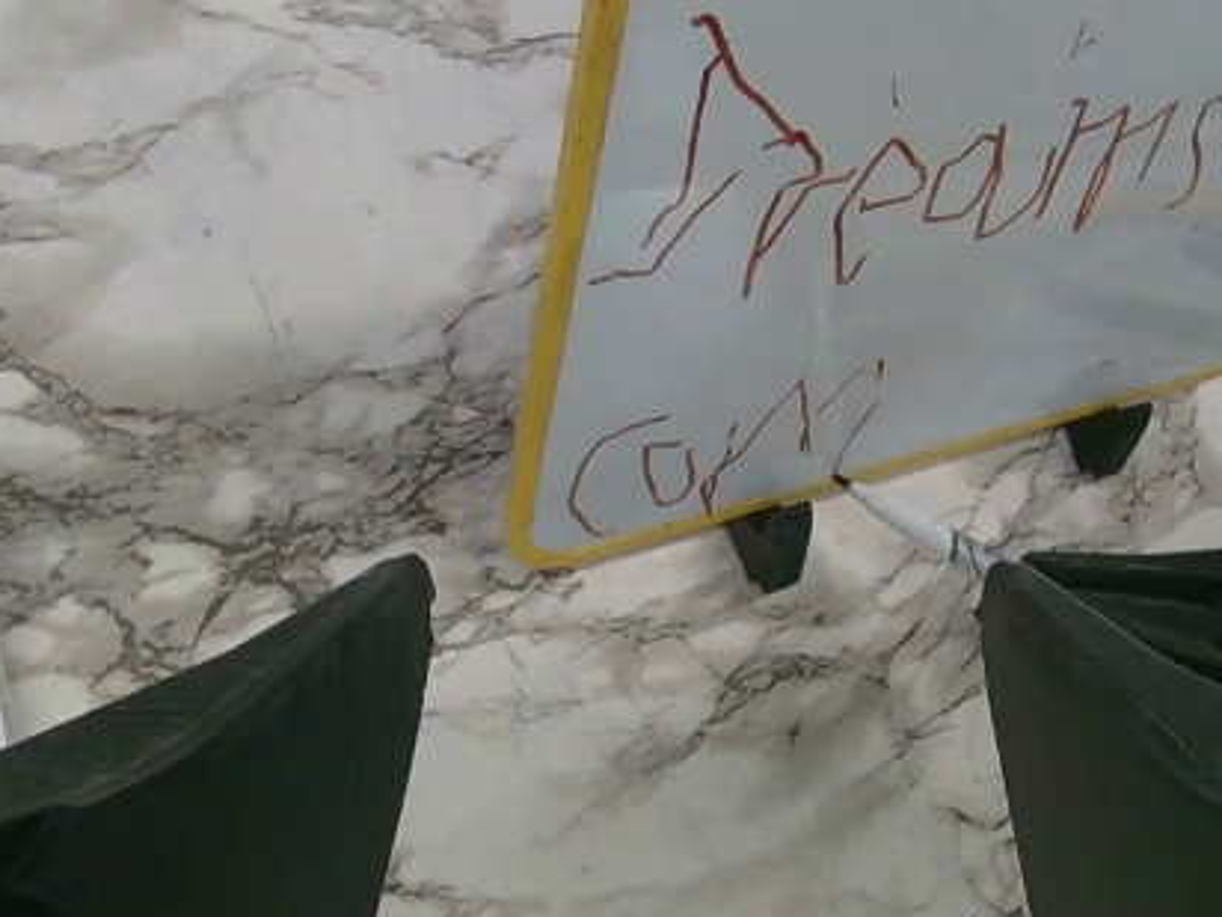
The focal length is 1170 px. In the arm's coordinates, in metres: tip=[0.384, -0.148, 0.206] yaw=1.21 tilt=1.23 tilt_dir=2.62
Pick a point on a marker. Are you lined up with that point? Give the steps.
Marker: pixel (929, 532)
Where the gripper would land if lowered vertically: (447, 717)
Offset right in the picture ~ 0.149 m
Offset up in the picture ~ 0.062 m
Picture right, in the arm's axes = (cos(yaw), sin(yaw)) = (cos(1.21), sin(1.21)) = (0.353, 0.936)
Picture up, in the arm's axes = (-sin(yaw), cos(yaw)) = (-0.936, 0.353)
Move = offset right * picture right + offset up * picture up = 0.149 * (0.353, 0.936) + 0.062 * (-0.936, 0.353) = (-0.005, 0.161) m
New position = tip + move = (0.384, -0.148) + (-0.005, 0.161) = (0.379, 0.013) m
Distance to move = sqrt((-0.005)**2 + 0.161**2) = 0.161 m
Lined up (within 0.02 m)? 0.161 >= 0.02, so no
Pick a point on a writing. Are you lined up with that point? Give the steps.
Writing: pixel (751, 152)
Where the gripper would land if lowered vertically: (447, 717)
Offset right in the picture ~ 0.021 m
Offset up in the picture ~ 0.087 m
Picture right, in the arm's axes = (cos(yaw), sin(yaw)) = (cos(1.21), sin(1.21)) = (0.353, 0.936)
Picture up, in the arm's axes = (-sin(yaw), cos(yaw)) = (-0.936, 0.353)
Move = offset right * picture right + offset up * picture up = 0.021 * (0.353, 0.936) + 0.087 * (-0.936, 0.353) = (-0.074, 0.050) m
New position = tip + move = (0.384, -0.148) + (-0.074, 0.050) = (0.310, -0.098) m
Distance to move = sqrt((-0.074)**2 + 0.050**2) = 0.089 m
Lined up (within 0.02 m)? 0.089 >= 0.02, so no
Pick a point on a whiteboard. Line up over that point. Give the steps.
Whiteboard: pixel (1006, 72)
Where the gripper would land if lowered vertically: (447, 717)
Offset right in the picture ~ 0.070 m
Offset up in the picture ~ 0.111 m
Picture right, in the arm's axes = (cos(yaw), sin(yaw)) = (cos(1.21), sin(1.21)) = (0.353, 0.936)
Picture up, in the arm's axes = (-sin(yaw), cos(yaw)) = (-0.936, 0.353)
Move = offset right * picture right + offset up * picture up = 0.070 * (0.353, 0.936) + 0.111 * (-0.936, 0.353) = (-0.079, 0.105) m
New position = tip + move = (0.384, -0.148) + (-0.079, 0.105) = (0.305, -0.043) m
Distance to move = sqrt((-0.079)**2 + 0.105**2) = 0.131 m
Already lined up (within 0.02 m)? 0.131 >= 0.02, so no
